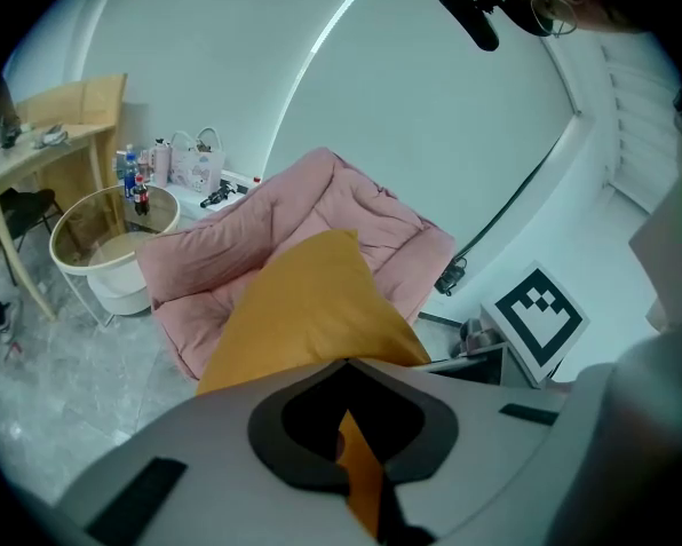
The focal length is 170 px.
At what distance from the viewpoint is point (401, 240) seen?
0.56 m

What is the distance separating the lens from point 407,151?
827mm

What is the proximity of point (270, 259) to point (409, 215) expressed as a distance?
508mm

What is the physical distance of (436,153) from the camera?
2.727 ft

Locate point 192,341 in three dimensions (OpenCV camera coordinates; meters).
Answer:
(-0.360, 0.165, 0.326)

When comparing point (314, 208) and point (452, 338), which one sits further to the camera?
point (452, 338)

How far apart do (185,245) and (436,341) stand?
1886mm

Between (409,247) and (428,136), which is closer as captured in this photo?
(409,247)

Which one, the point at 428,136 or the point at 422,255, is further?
the point at 428,136

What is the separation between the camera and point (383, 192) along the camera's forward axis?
0.58 meters

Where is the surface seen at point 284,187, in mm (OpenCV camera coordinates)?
(-191, -292, 536)

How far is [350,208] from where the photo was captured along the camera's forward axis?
58.3cm

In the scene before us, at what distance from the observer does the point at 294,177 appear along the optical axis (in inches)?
21.49

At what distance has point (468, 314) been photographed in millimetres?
1678

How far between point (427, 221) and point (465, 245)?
3.724 ft

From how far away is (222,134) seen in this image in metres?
0.69

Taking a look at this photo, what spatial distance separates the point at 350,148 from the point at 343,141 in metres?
0.05

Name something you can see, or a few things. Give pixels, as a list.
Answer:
- wooden desk [17,163]
